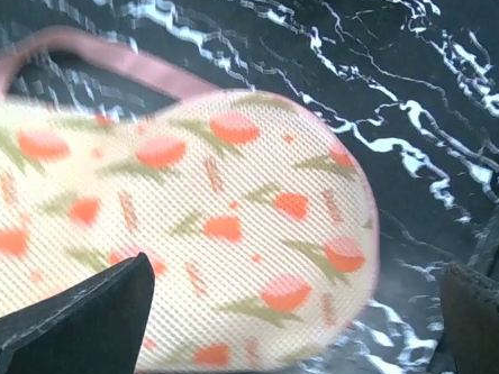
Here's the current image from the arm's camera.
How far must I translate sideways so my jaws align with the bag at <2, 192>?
0.164 m to the left.

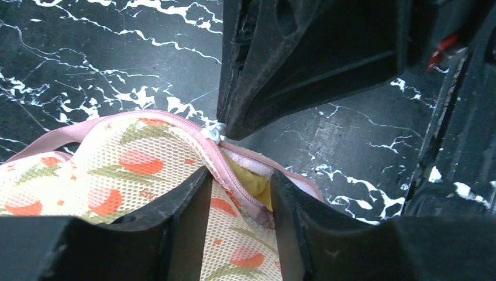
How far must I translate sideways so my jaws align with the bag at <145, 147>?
0.054 m to the left.

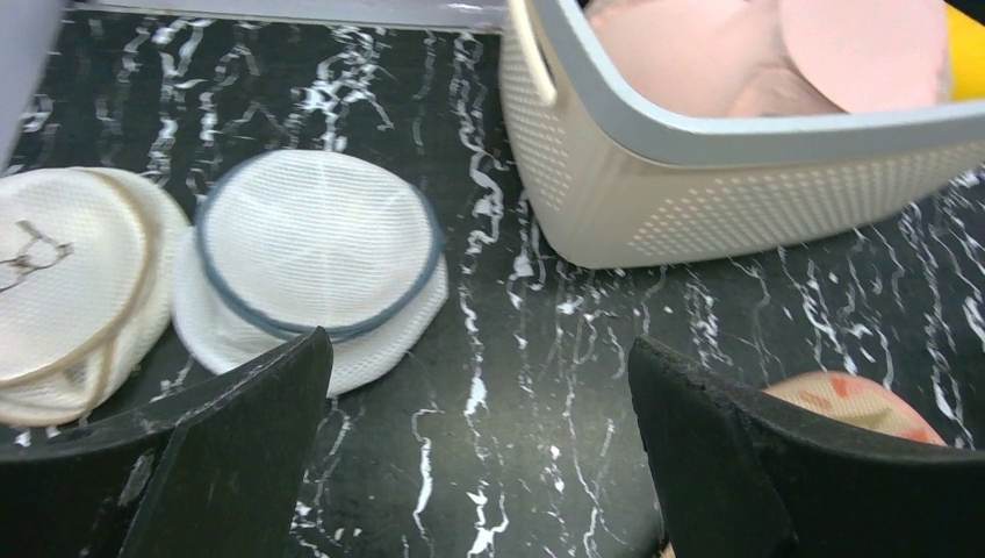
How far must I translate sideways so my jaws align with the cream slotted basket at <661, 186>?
0.100 m to the right.

